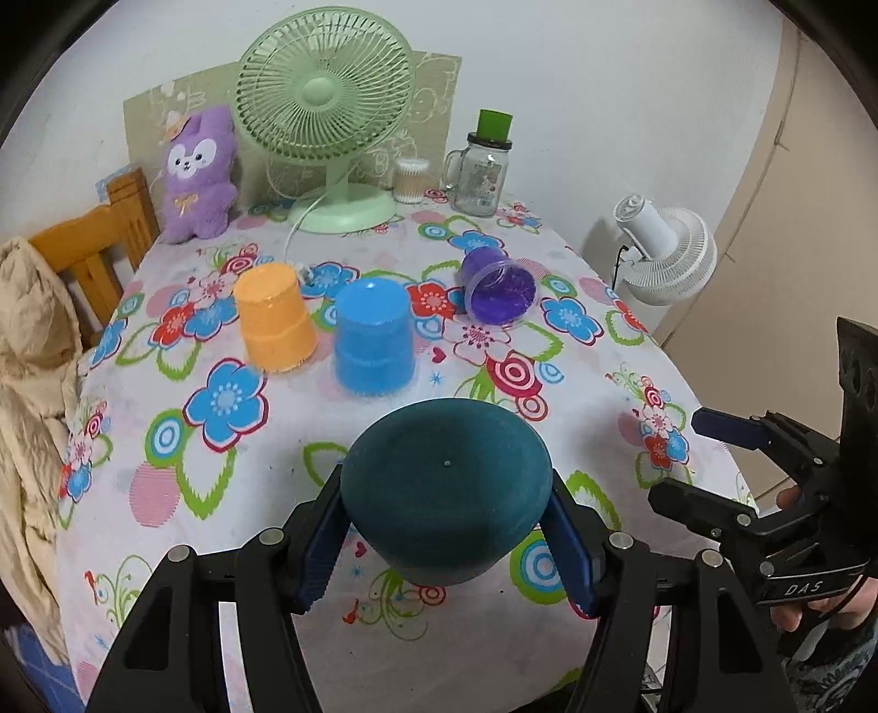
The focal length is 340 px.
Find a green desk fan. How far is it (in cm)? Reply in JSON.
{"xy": [327, 109], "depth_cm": 25.9}
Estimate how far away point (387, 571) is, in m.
0.19
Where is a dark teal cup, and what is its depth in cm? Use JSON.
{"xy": [446, 484], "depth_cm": 8.7}
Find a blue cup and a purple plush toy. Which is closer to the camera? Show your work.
Blue cup: pixel (373, 310), depth ≈ 21.8 cm
Purple plush toy: pixel (199, 191), depth ≈ 34.1 cm
Depths: 21.8 < 34.1
Answer: blue cup
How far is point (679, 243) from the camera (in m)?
0.60
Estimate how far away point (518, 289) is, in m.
0.34
